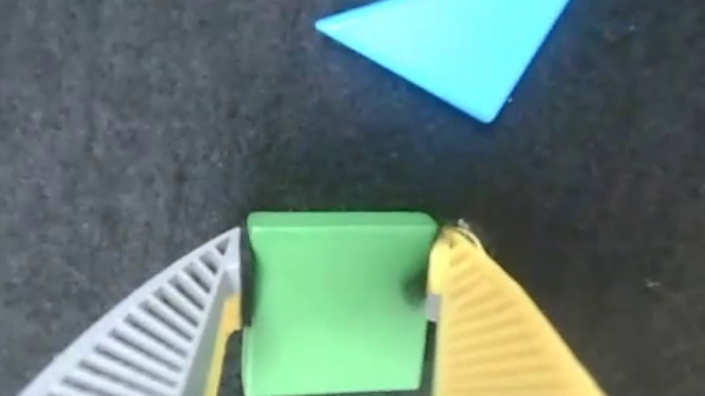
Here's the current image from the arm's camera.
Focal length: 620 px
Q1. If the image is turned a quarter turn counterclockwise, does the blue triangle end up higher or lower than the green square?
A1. Higher.

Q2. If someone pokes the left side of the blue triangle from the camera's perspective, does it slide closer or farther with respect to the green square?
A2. Farther.

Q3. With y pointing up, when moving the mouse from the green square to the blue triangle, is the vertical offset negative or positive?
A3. Positive.

